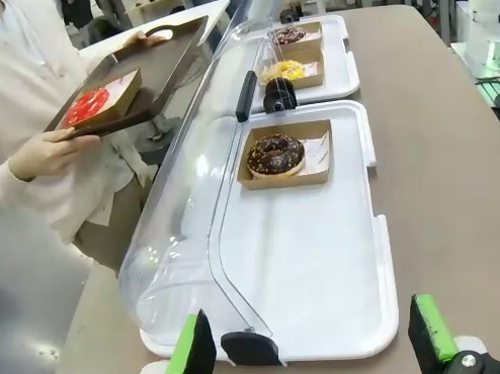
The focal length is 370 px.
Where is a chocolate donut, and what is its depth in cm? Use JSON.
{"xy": [275, 155], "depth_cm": 57.0}
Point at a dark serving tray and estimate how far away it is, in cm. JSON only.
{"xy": [163, 64], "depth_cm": 64.5}
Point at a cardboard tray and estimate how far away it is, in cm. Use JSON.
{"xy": [312, 129], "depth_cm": 61.0}
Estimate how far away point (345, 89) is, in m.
0.664
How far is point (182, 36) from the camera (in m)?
0.724
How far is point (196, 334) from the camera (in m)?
0.129
